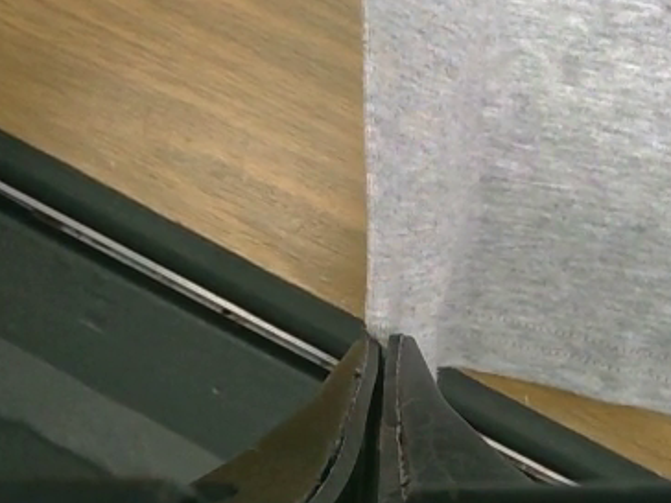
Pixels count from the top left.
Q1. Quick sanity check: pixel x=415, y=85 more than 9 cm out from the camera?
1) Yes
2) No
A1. 1

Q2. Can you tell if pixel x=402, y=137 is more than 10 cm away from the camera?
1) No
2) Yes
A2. 2

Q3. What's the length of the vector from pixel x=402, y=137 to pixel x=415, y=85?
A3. 1.4 cm

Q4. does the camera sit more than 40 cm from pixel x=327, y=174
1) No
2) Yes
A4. 1

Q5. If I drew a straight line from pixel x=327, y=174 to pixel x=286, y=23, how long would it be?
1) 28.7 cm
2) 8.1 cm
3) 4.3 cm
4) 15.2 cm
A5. 3

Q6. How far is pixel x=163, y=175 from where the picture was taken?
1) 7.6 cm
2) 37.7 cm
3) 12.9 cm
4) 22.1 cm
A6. 4

